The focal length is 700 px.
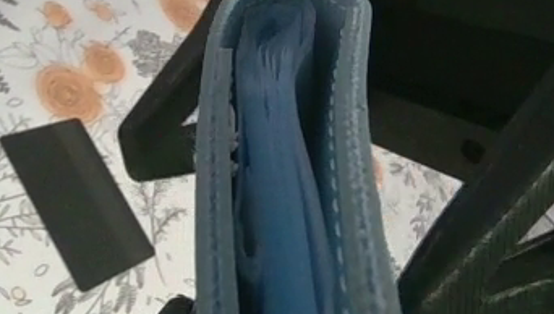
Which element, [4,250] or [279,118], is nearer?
[279,118]

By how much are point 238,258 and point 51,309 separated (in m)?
0.26

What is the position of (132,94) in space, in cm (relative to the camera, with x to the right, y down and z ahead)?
(-8.7, -3.8, 41.8)

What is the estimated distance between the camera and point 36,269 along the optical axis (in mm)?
317

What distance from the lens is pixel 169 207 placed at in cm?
39.5

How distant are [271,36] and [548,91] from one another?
0.05 m

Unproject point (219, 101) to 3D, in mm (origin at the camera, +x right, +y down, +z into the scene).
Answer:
(-7, -7, 87)

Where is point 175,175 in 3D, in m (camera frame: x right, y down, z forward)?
(-0.024, 0.004, 0.165)

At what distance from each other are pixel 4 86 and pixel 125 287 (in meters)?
0.12

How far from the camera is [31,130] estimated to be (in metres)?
0.35

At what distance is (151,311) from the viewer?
1.151 ft

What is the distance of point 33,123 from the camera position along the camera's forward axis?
0.35 metres

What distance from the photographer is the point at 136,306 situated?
1.138ft

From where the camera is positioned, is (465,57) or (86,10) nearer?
(465,57)

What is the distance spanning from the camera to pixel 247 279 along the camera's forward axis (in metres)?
0.08

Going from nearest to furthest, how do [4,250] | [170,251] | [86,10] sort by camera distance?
1. [4,250]
2. [170,251]
3. [86,10]

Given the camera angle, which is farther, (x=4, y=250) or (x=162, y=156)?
(x=4, y=250)

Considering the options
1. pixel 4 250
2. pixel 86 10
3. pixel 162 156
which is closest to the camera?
pixel 162 156

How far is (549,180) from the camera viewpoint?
0.373ft

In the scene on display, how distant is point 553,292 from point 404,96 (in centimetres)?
6.9

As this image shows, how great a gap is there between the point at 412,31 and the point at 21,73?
0.824 feet

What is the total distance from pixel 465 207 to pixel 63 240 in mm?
257

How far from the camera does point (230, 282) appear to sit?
73 millimetres
